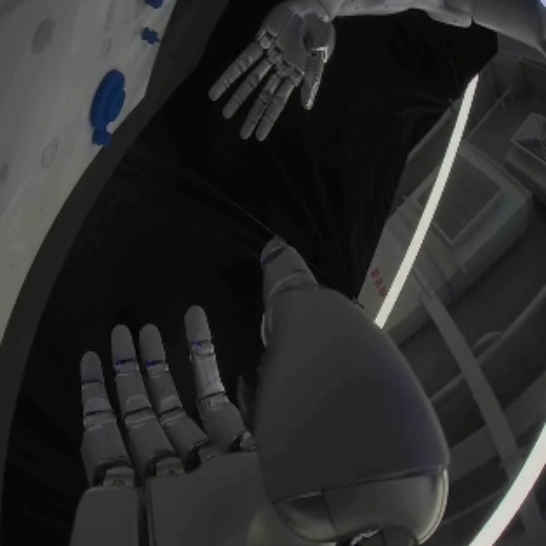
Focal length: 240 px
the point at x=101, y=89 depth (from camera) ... 7 in
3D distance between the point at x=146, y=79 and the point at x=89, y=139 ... 6 in
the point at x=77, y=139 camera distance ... 7 in
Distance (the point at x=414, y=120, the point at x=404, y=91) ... 9 in
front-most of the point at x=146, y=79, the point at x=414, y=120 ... The point at x=146, y=79
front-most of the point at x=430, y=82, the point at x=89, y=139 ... The point at x=89, y=139
